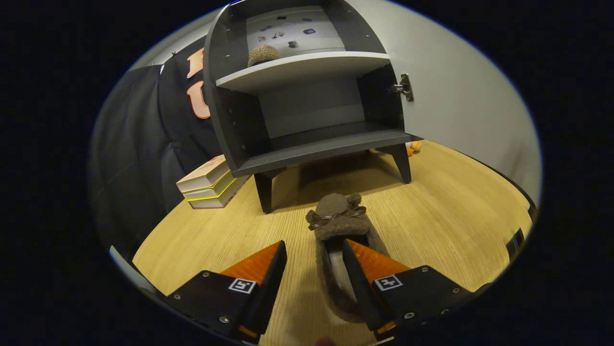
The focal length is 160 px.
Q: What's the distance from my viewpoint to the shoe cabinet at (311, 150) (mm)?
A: 261 mm, roughly.
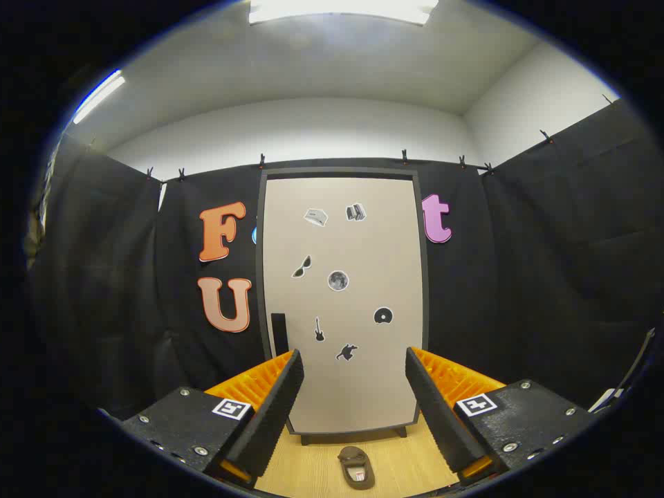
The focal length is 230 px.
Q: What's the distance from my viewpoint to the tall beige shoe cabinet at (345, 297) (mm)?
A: 440 mm, roughly.
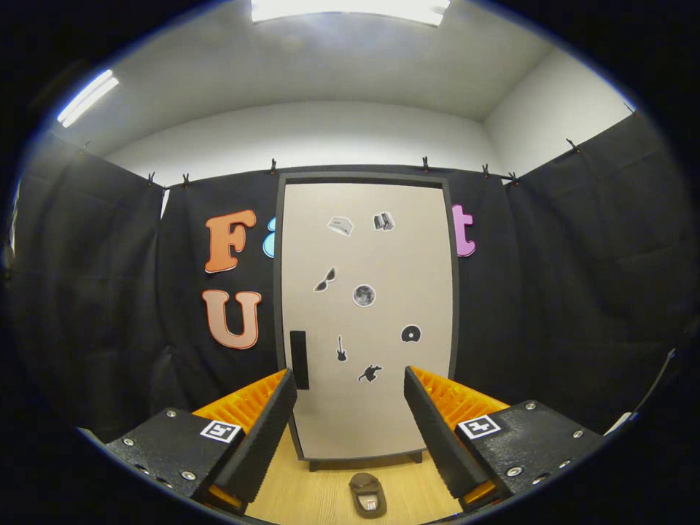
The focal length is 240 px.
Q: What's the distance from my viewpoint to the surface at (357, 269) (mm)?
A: 436 mm, roughly.
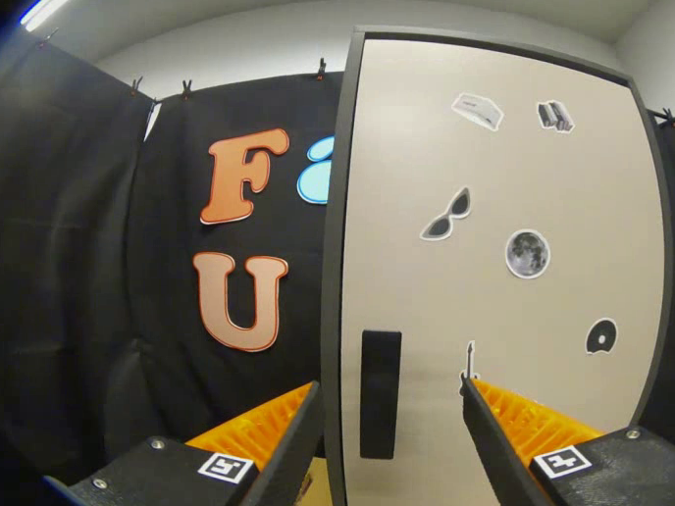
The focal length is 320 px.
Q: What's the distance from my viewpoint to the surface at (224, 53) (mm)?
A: 1005 mm, roughly.
